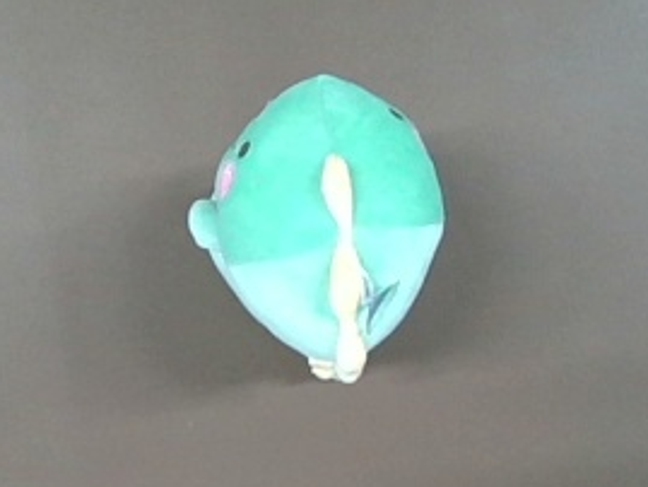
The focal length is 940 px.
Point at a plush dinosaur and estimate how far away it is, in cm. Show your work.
Pixel: (319, 223)
Endpoints: (249, 309), (416, 128)
Size in pixels = sqrt((416 - 249)**2 + (309 - 128)**2) = 246 px
Real size ~ 11.0 cm
Depth = focal length * real size / size in pixels = 940 * 11.0 / 246 = 42.0 cm
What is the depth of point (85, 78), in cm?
55.8
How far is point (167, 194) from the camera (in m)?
0.567
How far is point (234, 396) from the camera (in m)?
0.583
